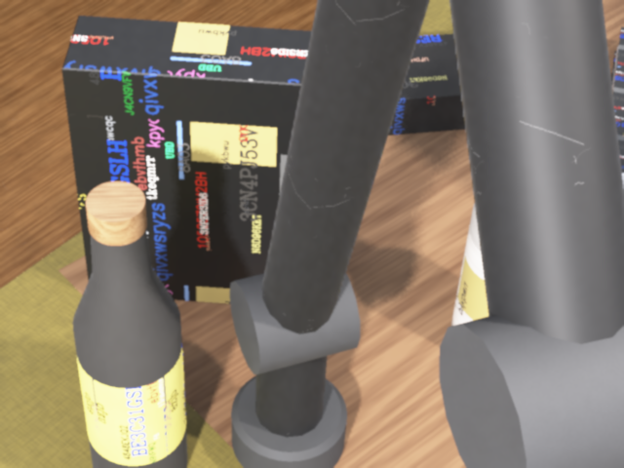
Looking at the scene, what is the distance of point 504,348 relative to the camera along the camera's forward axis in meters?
0.35

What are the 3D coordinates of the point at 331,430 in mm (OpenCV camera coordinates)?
(12, 122, 789)

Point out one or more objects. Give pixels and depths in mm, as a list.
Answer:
- bottle [129,341]: 684 mm

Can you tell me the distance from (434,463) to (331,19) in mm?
405

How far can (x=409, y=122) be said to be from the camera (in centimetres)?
103.2

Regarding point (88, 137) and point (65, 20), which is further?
point (65, 20)

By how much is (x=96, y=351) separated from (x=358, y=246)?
306 mm

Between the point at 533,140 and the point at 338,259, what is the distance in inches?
11.84

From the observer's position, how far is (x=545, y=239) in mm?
352

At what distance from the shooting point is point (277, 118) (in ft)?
2.56

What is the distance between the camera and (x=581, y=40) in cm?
34.9

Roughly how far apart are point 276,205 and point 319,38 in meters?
0.33

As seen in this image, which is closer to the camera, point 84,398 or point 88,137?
point 84,398

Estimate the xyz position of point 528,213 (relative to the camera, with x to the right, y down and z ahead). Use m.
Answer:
(0.060, -0.006, 0.352)

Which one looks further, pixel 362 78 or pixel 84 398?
pixel 84 398

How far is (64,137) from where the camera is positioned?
213.6 cm

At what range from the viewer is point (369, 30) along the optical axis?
1.597 feet

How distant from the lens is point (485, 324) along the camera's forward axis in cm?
36.3
